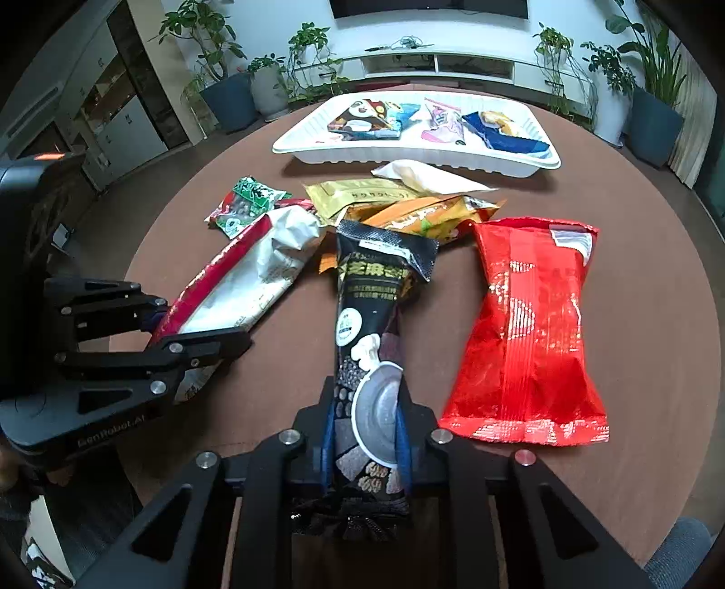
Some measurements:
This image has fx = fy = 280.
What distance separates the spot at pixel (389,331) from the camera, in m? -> 0.107 m.
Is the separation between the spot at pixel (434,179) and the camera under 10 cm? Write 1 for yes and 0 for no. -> 0
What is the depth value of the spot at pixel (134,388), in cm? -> 8.2 cm.
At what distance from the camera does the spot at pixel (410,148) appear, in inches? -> 7.8 in.
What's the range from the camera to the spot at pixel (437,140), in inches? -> 8.6 in.
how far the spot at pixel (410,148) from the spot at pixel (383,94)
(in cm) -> 19.7 cm.
